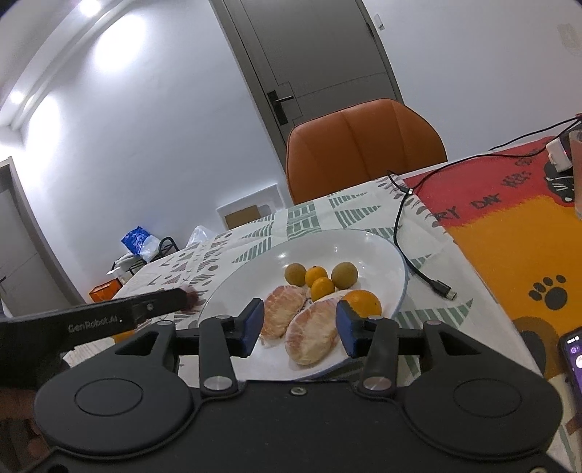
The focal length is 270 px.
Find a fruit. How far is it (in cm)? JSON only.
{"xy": [344, 275], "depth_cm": 25.8}
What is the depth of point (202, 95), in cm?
150.4
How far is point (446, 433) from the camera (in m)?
0.036
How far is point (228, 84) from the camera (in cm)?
147.5
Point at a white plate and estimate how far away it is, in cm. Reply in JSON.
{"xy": [381, 265], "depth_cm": 24.5}
